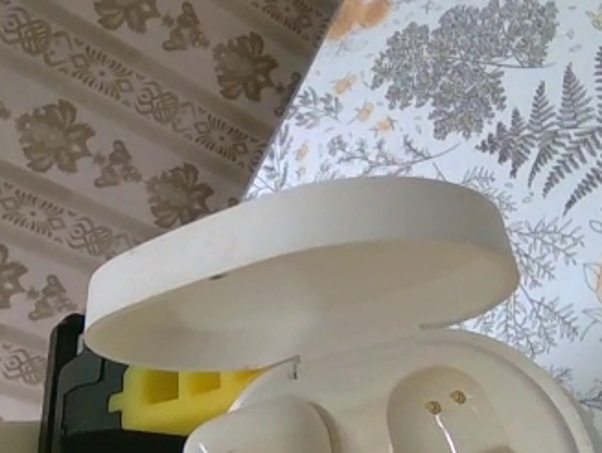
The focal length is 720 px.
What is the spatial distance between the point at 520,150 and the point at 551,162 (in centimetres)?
2.5

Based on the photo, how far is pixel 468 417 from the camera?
0.392 feet

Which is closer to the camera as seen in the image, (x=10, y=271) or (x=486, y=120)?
(x=486, y=120)

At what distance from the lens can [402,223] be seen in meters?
0.095

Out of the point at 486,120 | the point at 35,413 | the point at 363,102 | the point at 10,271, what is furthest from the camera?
the point at 35,413

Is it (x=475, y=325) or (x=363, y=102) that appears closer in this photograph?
(x=475, y=325)

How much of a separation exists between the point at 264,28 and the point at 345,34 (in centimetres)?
11.1

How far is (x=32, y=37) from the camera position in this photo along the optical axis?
59.0cm

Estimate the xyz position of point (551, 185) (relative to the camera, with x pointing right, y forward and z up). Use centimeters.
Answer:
(13.7, 41.6, 2.3)

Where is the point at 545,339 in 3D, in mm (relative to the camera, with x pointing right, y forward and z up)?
(124, 383, -58)

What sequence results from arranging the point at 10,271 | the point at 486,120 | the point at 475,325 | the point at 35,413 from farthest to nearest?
1. the point at 35,413
2. the point at 10,271
3. the point at 486,120
4. the point at 475,325

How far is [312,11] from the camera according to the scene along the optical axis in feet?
2.386

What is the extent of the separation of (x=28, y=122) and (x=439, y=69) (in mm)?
346

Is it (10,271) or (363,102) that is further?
(10,271)

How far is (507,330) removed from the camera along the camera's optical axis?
401mm

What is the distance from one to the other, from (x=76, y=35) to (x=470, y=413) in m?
0.574

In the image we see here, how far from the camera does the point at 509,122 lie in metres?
0.455

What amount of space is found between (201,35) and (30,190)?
215 millimetres

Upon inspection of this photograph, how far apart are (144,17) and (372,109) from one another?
0.233 metres

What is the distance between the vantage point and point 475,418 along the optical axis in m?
0.119

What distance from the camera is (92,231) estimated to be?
66.5cm

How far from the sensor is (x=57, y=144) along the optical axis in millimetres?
626

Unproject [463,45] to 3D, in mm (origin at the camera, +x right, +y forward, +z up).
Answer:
(110, 512, 125)
